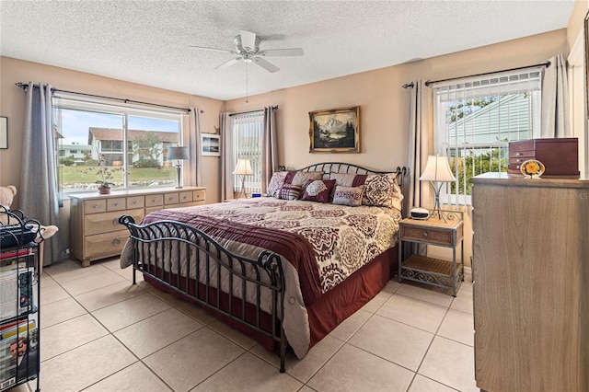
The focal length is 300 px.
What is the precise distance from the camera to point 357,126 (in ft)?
13.7

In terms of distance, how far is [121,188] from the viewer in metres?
4.78

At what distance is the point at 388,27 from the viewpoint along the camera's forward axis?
2812 mm

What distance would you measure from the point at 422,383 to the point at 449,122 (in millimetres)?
2860

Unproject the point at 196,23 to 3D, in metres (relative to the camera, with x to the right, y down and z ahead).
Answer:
(-0.90, -1.59, 2.75)

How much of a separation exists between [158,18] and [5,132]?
2538mm

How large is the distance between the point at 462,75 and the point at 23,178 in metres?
5.32

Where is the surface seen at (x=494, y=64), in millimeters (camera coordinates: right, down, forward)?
(2150, -1409, 3199)

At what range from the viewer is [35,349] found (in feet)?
5.43

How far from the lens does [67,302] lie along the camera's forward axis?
2789 millimetres

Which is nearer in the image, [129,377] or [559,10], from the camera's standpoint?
[129,377]

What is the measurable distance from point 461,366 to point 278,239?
56.0 inches

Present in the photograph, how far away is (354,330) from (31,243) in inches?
85.9

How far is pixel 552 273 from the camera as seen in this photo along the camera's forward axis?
1302 mm

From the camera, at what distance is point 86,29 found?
112 inches

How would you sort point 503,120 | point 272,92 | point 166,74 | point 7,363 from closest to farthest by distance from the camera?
point 7,363 → point 503,120 → point 166,74 → point 272,92

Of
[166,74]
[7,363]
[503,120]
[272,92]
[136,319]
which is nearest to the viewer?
[7,363]

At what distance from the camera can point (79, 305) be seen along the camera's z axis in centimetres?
272

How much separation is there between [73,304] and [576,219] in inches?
145

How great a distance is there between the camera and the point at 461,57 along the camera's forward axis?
11.1 ft

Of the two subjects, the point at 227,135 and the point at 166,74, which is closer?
the point at 166,74

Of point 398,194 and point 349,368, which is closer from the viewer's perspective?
point 349,368

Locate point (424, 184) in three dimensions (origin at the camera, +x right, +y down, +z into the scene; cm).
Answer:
(159, -14, 364)
